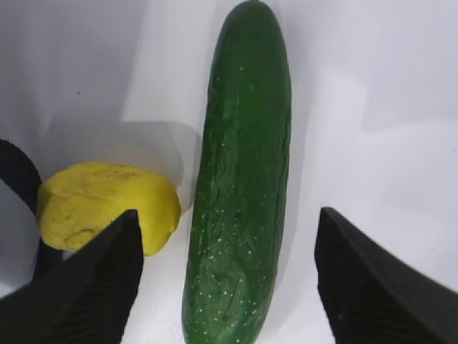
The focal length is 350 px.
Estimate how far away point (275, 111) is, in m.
0.150
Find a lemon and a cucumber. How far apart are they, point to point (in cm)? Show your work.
Lemon: at (107, 205), depth ≈ 15.5 cm
Cucumber: at (244, 178), depth ≈ 14.7 cm
Gap across the image ≈ 6.1 cm
Depth gap = 15.5 - 14.7 = 0.8 cm
Straight-line distance = √(gap across the image² + depth gap²) = √(6.1² + 0.8²) = 6.2 cm
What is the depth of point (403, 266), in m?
0.083
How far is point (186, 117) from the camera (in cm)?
18.6
